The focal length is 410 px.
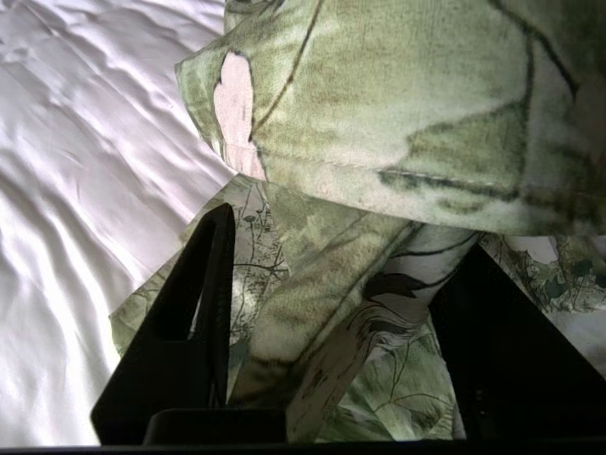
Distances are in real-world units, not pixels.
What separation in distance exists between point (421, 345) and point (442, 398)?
0.04 meters

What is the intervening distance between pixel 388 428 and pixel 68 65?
43.7cm

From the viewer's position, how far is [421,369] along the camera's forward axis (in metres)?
0.34

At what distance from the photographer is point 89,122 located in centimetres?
37.1

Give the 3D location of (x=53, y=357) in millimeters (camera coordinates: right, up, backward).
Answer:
(-201, -105, -314)

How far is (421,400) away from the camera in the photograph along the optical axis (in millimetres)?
326

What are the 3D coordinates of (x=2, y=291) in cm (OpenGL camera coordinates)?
(-25.5, -5.4, -32.8)

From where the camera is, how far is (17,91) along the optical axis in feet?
1.22

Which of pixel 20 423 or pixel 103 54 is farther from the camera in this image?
pixel 103 54

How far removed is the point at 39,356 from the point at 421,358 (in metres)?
0.31

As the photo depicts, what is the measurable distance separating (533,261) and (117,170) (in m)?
0.39

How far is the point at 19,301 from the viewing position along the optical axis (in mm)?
327

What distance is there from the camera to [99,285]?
1.057ft

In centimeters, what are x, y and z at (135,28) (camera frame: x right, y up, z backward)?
(-17.5, 20.6, -41.2)

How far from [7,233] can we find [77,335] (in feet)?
0.34

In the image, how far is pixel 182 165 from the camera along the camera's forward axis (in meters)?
0.37

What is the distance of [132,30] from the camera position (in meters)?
0.41

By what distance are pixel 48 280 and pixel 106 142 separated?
13.3 centimetres

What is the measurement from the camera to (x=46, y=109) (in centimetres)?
36.9
